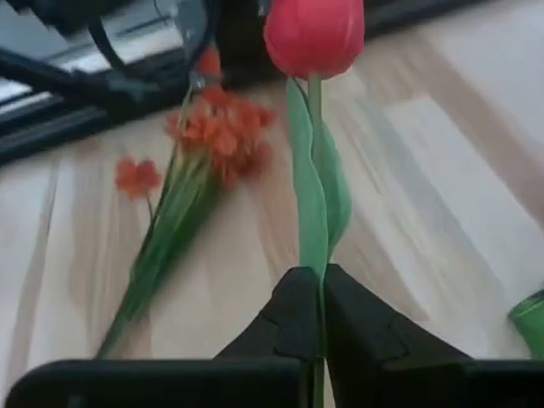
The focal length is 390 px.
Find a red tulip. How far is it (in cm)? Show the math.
Pixel: (316, 25)
Edges: (264, 37), (363, 37)
Size in the image = 363 - 264 = 99 px
Actual size: about 2.8 cm
Depth = focal length * actual size / size in the image = 390 * 2.8 / 99 = 11.0 cm
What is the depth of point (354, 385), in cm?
7.1
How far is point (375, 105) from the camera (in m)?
0.342
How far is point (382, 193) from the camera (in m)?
0.285
